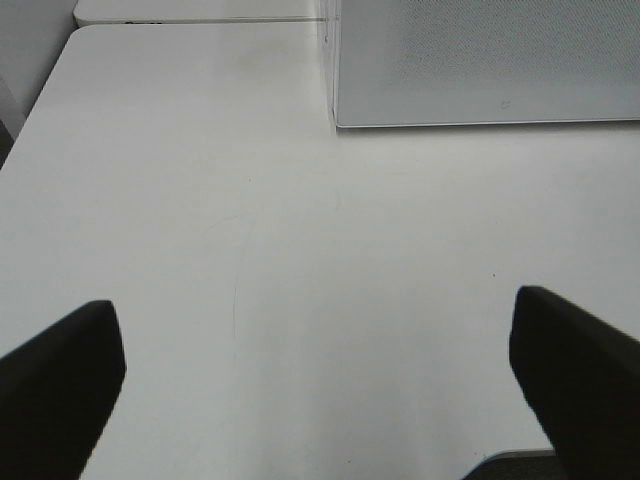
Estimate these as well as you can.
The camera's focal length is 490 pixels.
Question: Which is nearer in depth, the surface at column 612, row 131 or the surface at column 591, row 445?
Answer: The surface at column 591, row 445.

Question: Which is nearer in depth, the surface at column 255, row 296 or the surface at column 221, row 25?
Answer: The surface at column 255, row 296.

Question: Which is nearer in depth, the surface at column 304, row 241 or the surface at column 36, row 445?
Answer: The surface at column 36, row 445.

